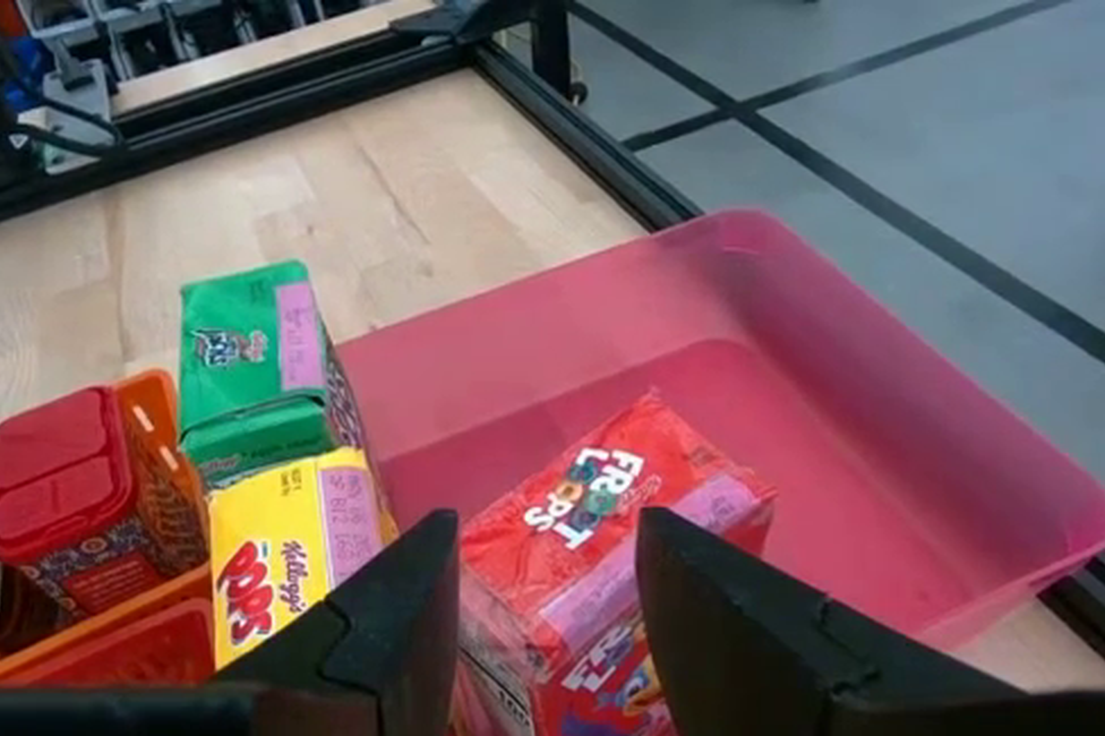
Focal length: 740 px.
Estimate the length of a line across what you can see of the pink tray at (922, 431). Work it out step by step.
True span: about 23.3 cm
Edges: (388, 328), (1091, 477)
Apparent span = sqrt((1091 - 388)^2 + (477 - 328)^2) = 719 px
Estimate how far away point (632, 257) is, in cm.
31.2
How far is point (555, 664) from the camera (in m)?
0.144
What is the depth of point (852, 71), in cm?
205.8
